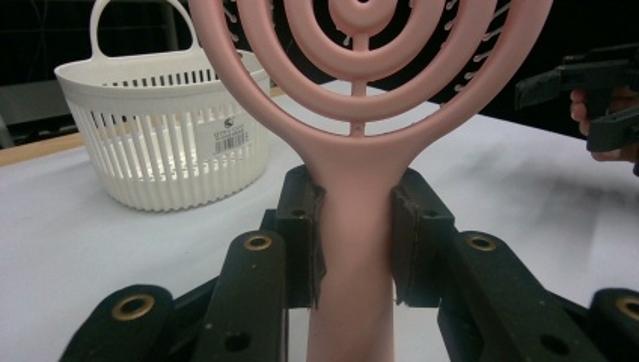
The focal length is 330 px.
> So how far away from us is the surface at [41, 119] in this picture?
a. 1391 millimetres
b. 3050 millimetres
a
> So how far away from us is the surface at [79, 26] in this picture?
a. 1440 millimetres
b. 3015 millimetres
a
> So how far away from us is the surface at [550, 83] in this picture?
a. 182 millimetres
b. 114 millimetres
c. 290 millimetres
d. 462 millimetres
c
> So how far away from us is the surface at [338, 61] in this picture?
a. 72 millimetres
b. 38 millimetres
a
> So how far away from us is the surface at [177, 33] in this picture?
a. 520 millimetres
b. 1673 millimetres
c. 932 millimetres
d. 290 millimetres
b
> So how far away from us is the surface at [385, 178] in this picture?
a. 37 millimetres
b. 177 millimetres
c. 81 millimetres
c
